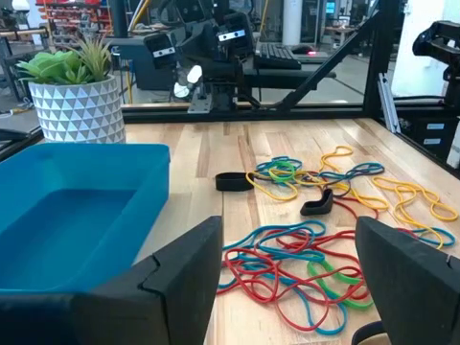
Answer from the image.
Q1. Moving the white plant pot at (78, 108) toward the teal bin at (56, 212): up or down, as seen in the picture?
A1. down

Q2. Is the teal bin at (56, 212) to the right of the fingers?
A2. No.

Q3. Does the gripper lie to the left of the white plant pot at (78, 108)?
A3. No.

